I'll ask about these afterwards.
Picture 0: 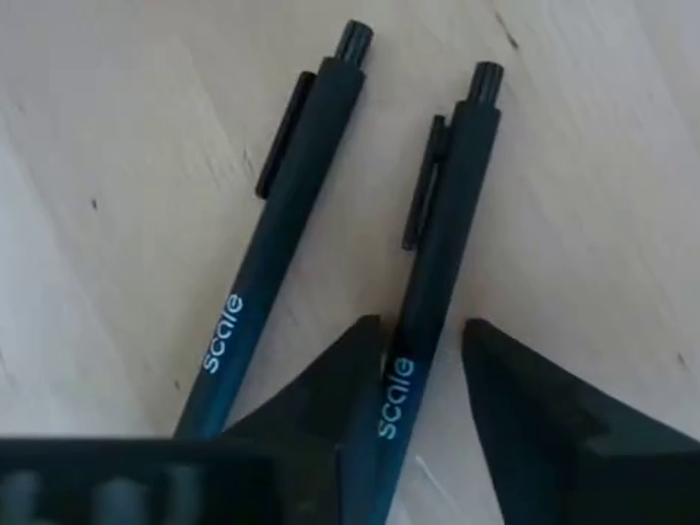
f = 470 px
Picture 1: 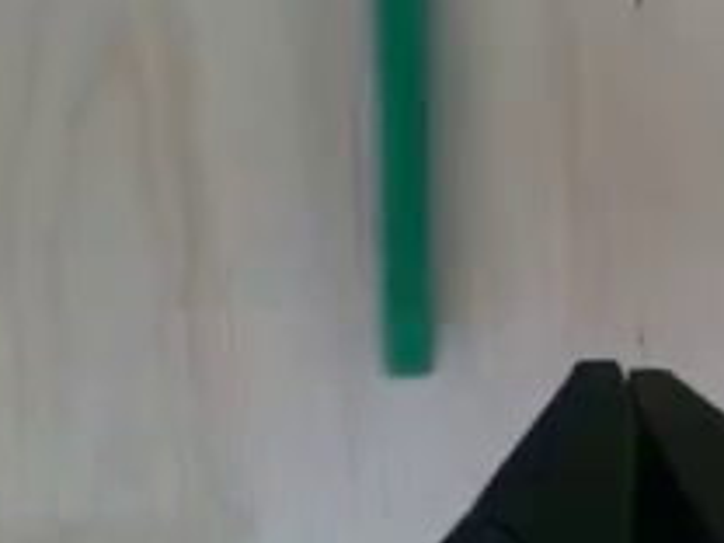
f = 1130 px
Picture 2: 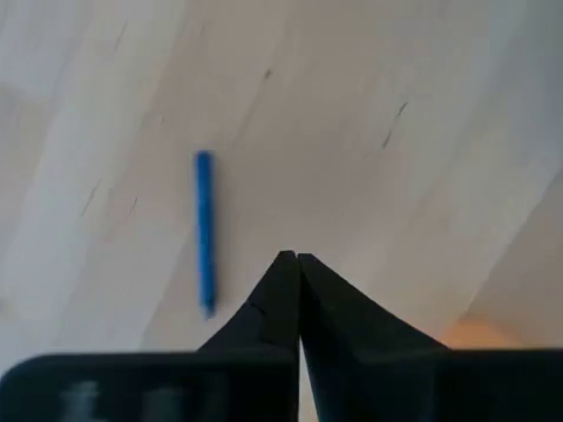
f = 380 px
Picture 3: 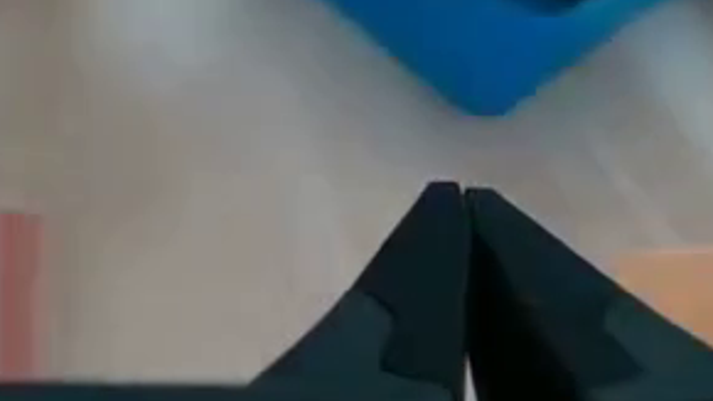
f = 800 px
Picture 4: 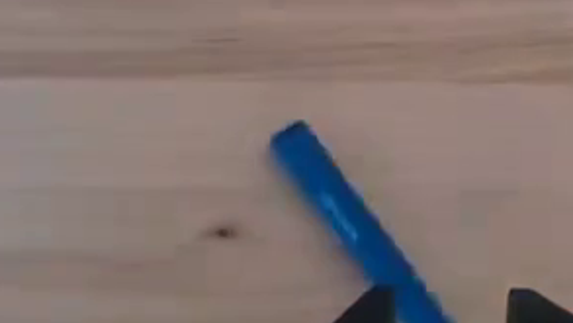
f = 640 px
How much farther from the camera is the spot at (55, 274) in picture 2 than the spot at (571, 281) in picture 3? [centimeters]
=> 12.5 centimetres
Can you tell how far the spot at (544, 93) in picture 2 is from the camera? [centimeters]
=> 16.9 centimetres
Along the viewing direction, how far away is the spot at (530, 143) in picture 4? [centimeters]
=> 13.6 centimetres
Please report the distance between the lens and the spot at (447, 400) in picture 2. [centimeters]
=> 3.8 centimetres
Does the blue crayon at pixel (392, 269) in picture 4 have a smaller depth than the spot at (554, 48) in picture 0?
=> nope
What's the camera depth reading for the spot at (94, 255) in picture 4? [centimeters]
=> 11.4 centimetres
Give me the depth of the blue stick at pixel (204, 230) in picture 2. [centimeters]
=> 19.1 centimetres
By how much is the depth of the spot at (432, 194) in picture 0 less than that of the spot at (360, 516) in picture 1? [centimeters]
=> 6.4 centimetres
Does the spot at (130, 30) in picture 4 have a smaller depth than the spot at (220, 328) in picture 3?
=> yep
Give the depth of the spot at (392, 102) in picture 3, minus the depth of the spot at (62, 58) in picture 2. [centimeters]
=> 16.7 centimetres
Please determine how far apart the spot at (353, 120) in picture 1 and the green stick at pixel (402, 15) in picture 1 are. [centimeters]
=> 1.5 centimetres
